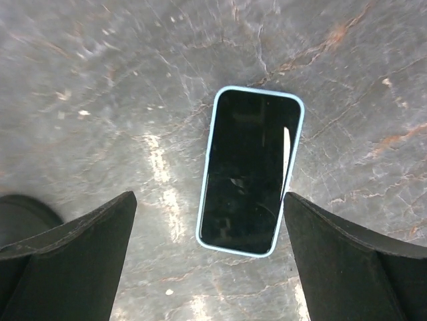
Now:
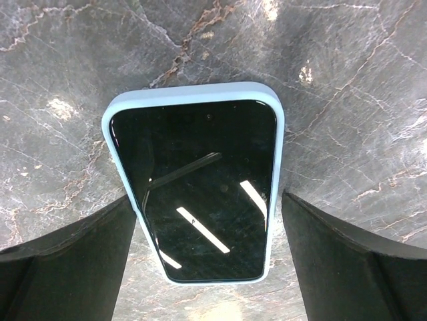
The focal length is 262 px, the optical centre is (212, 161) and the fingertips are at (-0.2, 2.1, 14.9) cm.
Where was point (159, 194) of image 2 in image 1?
[225, 148]
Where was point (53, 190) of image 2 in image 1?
[156, 125]
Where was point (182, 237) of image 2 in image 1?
[225, 189]
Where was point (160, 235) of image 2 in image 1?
[211, 184]
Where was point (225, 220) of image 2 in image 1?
[258, 179]
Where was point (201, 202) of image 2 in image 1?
[248, 162]
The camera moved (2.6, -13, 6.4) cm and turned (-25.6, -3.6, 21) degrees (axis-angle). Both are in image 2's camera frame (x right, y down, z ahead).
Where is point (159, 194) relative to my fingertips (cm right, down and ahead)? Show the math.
In image 1: (225, 148)
Lens distortion: small
With the camera's turn undone = (225, 148) rotated by (25.6, 3.6, -21) degrees = (214, 14)
Disparity in y = 14 - 194 = -180 px
Pixels from centre = 14 - 161 = -147 px
Depth = (focal length · move down - pixels from centre · move ahead) / disparity = (262 · (-13) - (-147) · 6.4) / (-180) = (-3406 - (-940.8)) / (-180) = -2465.2 / (-180) = 13.7 cm
Right of the camera = (x - centre x) · depth / focal length = (159 - 212) · 13.7 / 262 = -2.8 cm
Down from the camera = (y - centre y) · depth / focal length = (194 - 161) · 13.7 / 262 = 1.7 cm
Offset = (right, down, depth) - fingertips = (-2.8, 1.7, 13.7) - (-0.2, 2.1, 14.9) = (-2.6, -0.4, -1.2) cm
Between the fingers? maybe
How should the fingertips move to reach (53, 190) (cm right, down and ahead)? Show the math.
In image 1: (156, 125)
Lens distortion: small
With the camera's turn undone = (156, 125) rotated by (25.6, 3.6, -21) degrees = (131, 18)
Disparity in y = 18 - 190 = -172 px
Pixels from centre = 18 - 161 = -143 px
Depth = (focal length · move down - pixels from centre · move ahead) / disparity = (262 · (-13) - (-143) · 6.4) / (-172) = (-3406 - (-915.2)) / (-172) = -2490.8 / (-172) = 14.5 cm
Right of the camera = (x - centre x) · depth / focal length = (53 - 212) · 14.5 / 262 = -8.8 cm
Down from the camera = (y - centre y) · depth / focal length = (190 - 161) · 14.5 / 262 = 1.6 cm
Offset = (right, down, depth) - fingertips = (-8.8, 1.6, 14.5) - (-0.2, 2.1, 14.9) = (-8.6, -0.5, -0.4) cm
Between the fingers? no
